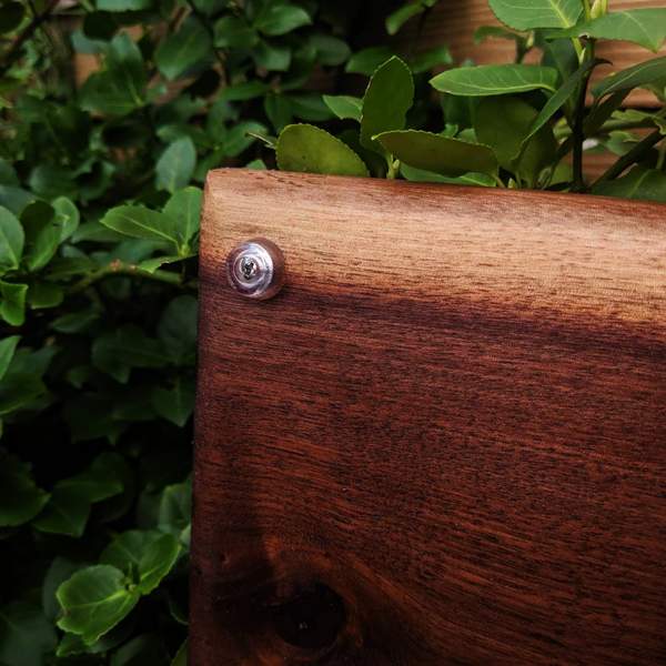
Give me the width of the silver hardware, please.
Answer: 19 millimeters
Need to know how long the green leaf located at (495, 80) is before moving on.
Answer: 46 millimeters
